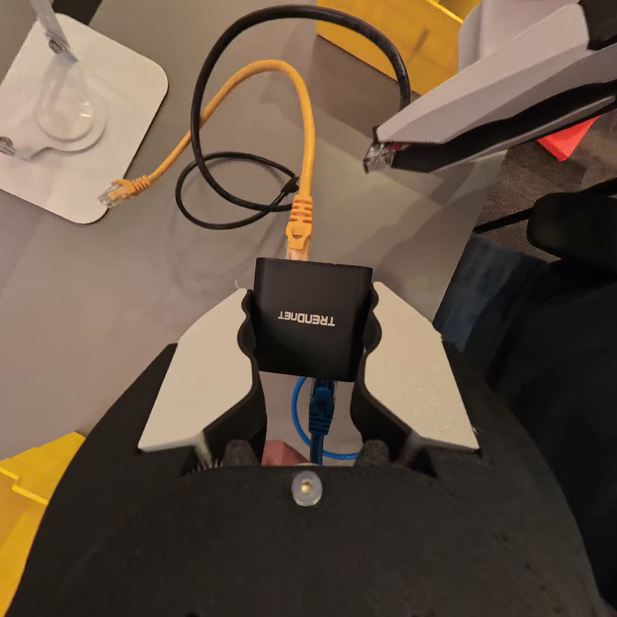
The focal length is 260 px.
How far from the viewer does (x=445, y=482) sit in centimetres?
5.3

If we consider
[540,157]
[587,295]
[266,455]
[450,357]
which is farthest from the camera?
[540,157]

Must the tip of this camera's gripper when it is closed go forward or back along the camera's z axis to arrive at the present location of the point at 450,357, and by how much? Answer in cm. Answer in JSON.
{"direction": "back", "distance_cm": 6.0}

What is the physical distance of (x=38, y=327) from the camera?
0.32 m

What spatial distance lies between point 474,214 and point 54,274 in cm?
56.5

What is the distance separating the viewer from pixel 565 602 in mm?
39

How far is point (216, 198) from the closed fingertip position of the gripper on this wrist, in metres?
0.27

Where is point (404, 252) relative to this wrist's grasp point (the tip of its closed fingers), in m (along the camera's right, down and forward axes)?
(0.134, -0.069, 0.221)

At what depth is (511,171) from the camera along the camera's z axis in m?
1.14

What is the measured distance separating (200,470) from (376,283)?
3.85 inches

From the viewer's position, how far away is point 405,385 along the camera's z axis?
7.4 cm

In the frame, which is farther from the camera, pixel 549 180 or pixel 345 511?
pixel 549 180

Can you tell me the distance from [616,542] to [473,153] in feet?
1.16

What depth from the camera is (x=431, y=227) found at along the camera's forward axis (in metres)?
0.37

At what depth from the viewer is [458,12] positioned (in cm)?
37.2

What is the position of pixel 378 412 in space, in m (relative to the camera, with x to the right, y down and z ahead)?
(0.018, 0.027, 0.067)

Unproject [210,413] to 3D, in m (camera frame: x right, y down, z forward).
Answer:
(-0.025, 0.027, 0.066)

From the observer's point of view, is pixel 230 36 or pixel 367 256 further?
pixel 367 256

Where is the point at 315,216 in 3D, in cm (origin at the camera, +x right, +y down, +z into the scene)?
(1.0, -12.6, 35.3)

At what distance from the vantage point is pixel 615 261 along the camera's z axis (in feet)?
1.03

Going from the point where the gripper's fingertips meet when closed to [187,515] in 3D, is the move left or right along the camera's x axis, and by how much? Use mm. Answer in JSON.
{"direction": "left", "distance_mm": 21}

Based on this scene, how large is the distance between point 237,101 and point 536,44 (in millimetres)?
364

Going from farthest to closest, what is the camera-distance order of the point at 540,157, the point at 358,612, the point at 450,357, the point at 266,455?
the point at 540,157 > the point at 266,455 > the point at 450,357 > the point at 358,612

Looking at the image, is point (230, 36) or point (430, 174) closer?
point (230, 36)

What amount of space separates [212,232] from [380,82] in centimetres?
31.5

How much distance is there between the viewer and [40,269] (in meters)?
0.32

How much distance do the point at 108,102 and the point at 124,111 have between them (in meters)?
0.02
